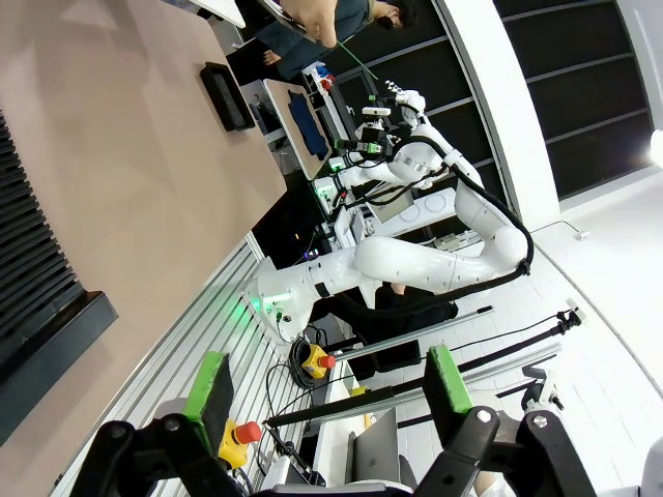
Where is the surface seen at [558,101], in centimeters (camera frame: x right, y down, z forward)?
(302.5, -201.9, 405.6)

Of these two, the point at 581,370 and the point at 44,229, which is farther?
the point at 581,370

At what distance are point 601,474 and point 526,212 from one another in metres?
3.711

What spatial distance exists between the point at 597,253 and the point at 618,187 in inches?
66.36

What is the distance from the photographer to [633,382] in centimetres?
193.9

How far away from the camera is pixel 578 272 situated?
3.339 meters

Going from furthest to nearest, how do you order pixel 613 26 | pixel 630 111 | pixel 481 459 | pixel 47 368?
pixel 630 111 → pixel 613 26 → pixel 47 368 → pixel 481 459

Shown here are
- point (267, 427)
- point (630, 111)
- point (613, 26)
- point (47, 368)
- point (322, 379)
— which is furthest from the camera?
point (630, 111)

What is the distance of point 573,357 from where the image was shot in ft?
8.081

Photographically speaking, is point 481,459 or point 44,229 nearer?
point 481,459

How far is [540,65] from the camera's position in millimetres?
3900

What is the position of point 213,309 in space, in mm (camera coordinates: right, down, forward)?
(-258, 121, 797)

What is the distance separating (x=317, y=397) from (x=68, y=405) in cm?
91.8

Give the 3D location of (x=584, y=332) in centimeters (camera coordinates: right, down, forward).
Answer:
(213.9, 66.4, 261.4)

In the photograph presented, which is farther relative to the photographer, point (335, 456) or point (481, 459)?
point (335, 456)

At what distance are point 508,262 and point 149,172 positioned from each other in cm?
79.4

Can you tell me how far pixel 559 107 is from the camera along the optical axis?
408.0cm

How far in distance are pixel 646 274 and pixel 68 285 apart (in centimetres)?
411.1

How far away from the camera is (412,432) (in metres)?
2.688

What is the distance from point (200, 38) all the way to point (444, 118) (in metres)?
4.251

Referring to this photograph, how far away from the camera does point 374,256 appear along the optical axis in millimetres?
889

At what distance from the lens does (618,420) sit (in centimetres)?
176.9

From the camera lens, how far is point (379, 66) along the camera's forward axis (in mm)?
4294
